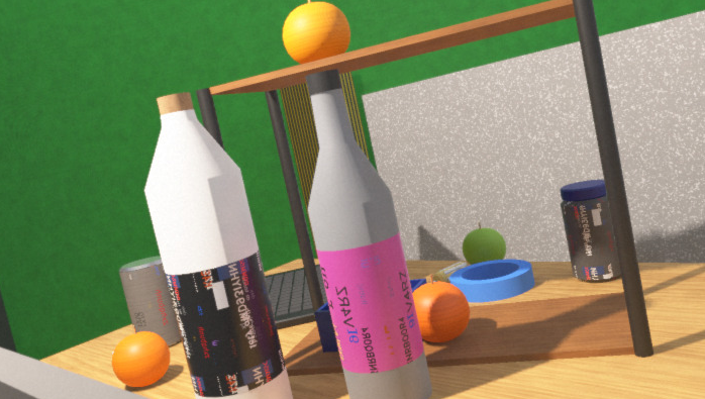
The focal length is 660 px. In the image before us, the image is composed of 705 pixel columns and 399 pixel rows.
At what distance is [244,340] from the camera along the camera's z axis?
58.8 centimetres

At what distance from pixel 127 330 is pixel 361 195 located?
0.662m

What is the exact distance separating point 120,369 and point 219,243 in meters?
0.282

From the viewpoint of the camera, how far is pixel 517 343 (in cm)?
65.5

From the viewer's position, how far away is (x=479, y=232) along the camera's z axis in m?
0.963

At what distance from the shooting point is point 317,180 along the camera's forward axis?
0.573 m

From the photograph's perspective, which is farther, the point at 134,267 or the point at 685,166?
the point at 685,166

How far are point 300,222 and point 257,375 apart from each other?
11.13 inches

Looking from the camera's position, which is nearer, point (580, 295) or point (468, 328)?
point (468, 328)

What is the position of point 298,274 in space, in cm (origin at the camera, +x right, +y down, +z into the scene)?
(-9.4, 13.0, 114.9)

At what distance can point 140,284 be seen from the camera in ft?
2.948

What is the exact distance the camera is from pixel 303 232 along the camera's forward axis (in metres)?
0.848

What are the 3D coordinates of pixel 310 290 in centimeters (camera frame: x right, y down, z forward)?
(-5.4, 11.8, 85.9)

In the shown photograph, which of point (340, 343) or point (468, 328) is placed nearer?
point (340, 343)

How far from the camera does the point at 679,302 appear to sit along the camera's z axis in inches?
27.23

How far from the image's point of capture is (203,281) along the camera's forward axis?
1.890 ft

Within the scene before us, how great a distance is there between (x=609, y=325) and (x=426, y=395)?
202mm
